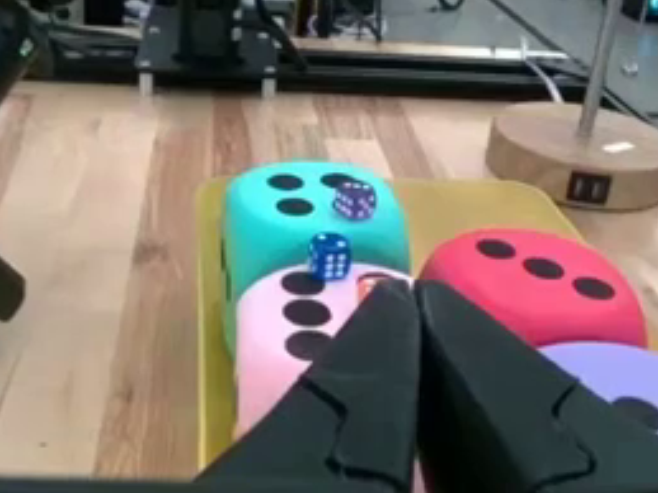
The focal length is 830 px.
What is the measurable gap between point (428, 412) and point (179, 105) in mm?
637

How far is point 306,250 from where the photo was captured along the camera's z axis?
351mm

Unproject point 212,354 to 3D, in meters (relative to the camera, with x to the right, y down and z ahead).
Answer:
(-0.055, 0.050, 0.400)

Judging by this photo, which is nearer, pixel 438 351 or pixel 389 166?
pixel 438 351

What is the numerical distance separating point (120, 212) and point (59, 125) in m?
0.151

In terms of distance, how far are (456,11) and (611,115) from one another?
3496mm

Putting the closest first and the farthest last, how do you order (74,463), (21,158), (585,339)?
(585,339), (74,463), (21,158)

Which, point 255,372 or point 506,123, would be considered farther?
point 506,123

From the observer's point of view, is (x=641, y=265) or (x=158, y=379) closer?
(x=158, y=379)

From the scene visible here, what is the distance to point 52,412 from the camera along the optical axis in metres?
0.364

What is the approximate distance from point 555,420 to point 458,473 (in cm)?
1.6

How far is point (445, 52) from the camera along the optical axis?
33.60 inches

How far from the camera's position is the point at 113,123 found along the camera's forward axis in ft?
2.130

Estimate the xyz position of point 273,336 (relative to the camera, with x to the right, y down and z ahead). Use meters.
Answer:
(-0.019, 0.030, 0.291)

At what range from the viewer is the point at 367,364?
0.080 metres

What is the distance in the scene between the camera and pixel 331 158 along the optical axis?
24.69 inches

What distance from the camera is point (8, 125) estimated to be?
62.6cm

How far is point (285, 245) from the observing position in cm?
35.3

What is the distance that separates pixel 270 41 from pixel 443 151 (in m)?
0.215

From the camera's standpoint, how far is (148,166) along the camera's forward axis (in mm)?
585

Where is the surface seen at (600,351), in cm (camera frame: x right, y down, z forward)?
(9.6, 3.7, 29.7)

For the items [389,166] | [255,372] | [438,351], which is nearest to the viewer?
[438,351]

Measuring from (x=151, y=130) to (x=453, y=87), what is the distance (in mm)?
295
